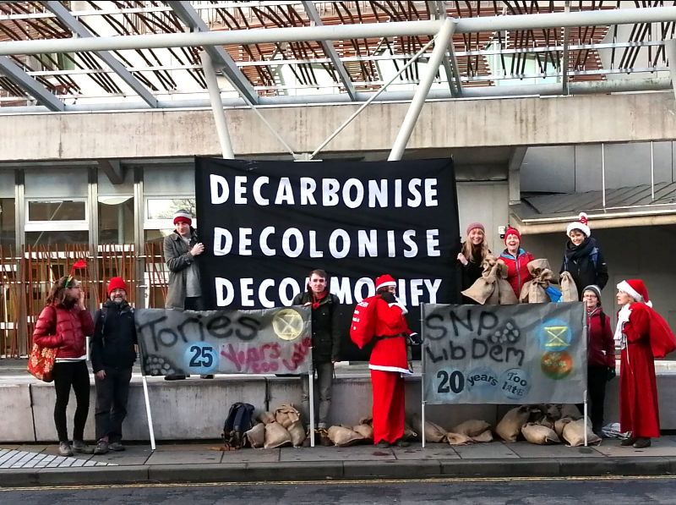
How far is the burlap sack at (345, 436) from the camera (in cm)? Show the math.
Endpoints: (328, 436), (363, 437)
Physical size ≈ 37.2 cm
Size in the image = √((363 - 328)² + (437 - 436)²) = 35 px
Focal length ≈ 900 px
Distance from the camera = focal length × physical size / size in the image = 900 × 37.2 / 35 = 956.6 cm
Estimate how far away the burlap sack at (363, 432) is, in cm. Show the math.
Endpoints: (353, 430), (372, 430)
Physical size ≈ 20.6 cm
Size in the image = 372 - 353 = 19 px
Distance from the camera = focal length × physical size / size in the image = 900 × 20.6 / 19 = 975.8 cm
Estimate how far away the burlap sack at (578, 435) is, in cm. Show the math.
Endpoints: (563, 438), (601, 438)
Physical size ≈ 38.9 cm
Size in the image = 601 - 563 = 38 px
Distance from the camera = focal length × physical size / size in the image = 900 × 38.9 / 38 = 921.3 cm
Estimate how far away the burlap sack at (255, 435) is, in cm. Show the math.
Endpoints: (257, 423), (257, 448)
Physical size ≈ 26.1 cm
Size in the image = 448 - 423 = 25 px
Distance from the camera = focal length × physical size / size in the image = 900 × 26.1 / 25 = 939.6 cm
